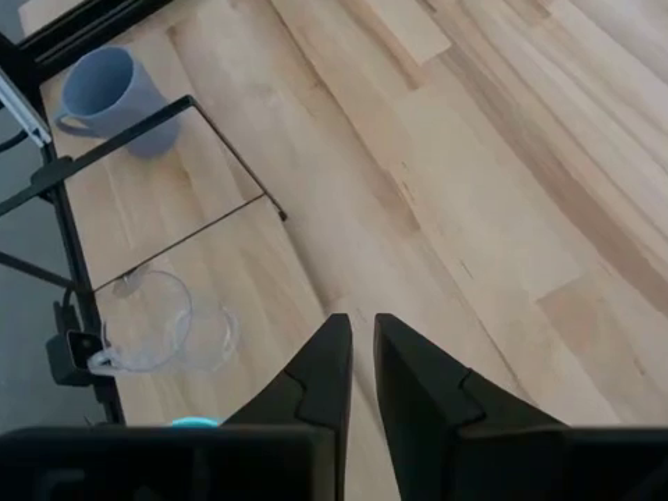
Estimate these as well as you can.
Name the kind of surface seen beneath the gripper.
A light wooden surface with visible grain
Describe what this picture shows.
A black gripper points down at a wooden surface with a grey-blue mug, a clear glass mug and a thin black frame on the left.
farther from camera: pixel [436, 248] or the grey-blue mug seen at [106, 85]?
the grey-blue mug seen at [106, 85]
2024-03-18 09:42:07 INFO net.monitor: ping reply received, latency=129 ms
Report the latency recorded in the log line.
The recorded latency was 129 ms.
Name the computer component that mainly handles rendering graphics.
The GPU (graphics processing unit)
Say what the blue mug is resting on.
The wooden surface
